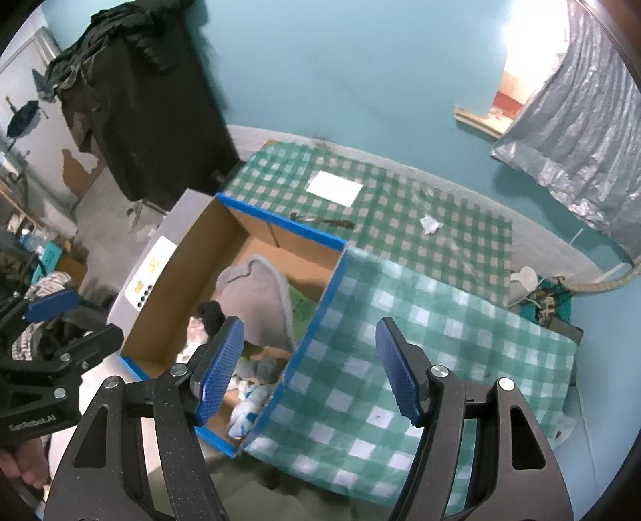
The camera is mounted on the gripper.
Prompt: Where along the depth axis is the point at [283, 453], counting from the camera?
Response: around 29.6cm

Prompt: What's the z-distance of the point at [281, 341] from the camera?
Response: around 24.6cm

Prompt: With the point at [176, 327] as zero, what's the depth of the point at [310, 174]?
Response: around 58.8cm

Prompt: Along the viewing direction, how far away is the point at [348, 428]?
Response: around 30.7cm

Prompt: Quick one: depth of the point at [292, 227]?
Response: around 34.0cm

